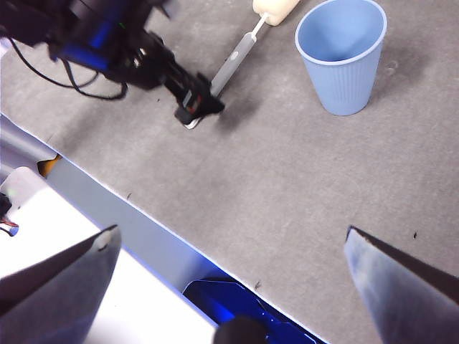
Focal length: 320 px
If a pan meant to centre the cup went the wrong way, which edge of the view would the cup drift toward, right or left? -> Right
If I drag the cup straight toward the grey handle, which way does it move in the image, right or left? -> Left
